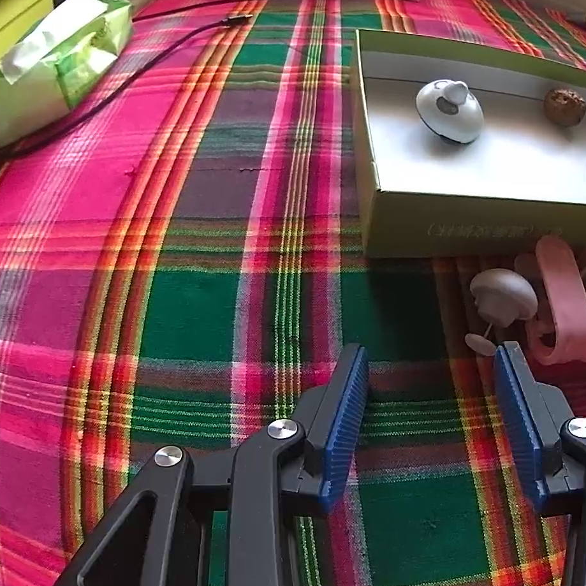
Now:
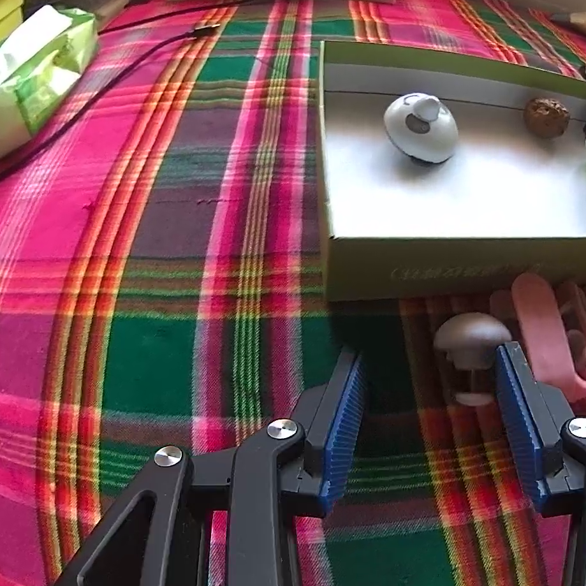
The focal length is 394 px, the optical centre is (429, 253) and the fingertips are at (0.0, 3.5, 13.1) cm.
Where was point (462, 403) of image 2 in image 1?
[491, 351]
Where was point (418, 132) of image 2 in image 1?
[448, 113]
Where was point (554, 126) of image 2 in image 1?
[572, 115]
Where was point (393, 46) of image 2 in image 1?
[423, 37]
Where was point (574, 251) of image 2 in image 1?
out of view
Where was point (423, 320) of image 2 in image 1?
[453, 277]
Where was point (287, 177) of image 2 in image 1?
[326, 151]
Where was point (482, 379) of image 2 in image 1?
[508, 333]
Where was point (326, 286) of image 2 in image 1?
[366, 244]
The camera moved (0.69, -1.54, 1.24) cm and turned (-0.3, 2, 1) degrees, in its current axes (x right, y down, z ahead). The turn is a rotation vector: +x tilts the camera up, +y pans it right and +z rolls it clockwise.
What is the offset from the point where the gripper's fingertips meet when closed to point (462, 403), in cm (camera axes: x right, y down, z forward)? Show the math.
Match in image 1: (491, 351)
Lens distortion: small
Corrected for the turn = (491, 351) rotated by (0.3, -2, -1) degrees = (479, 347)
Disparity in y = 347 − 403 = -56 px
Pixels from centre = 347 − 253 = 94 px
Depth = (focal length × move down − pixels from centre × move ahead) / disparity = (394 × (-1.54) − 94 × 1.24) / (-56) = (-606.76 − 116.56) / (-56) = -723.32 / (-56) = 12.9 cm
Right of the camera ≈ 1.1 cm
Down from the camera ≈ 5.2 cm
From the fingertips = (right, down, depth) − fingertips = (1.1, 5.2, 12.9) − (0.0, 3.5, 13.1) = (1.1, 1.7, -0.2) cm
Would the fingertips close on that exact spot? maybe
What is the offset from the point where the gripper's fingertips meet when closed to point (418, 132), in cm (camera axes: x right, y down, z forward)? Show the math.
Match in image 1: (448, 113)
Lens distortion: too large to triangulate
Estimated depth ≈ 18.5 cm
Right of the camera ≈ -0.5 cm
Down from the camera ≈ -5.9 cm
From the fingertips = (right, down, depth) − fingertips = (-0.5, -5.9, 18.5) − (0.0, 3.5, 13.1) = (-0.5, -9.4, 5.4) cm
Would the fingertips close on that exact spot? no
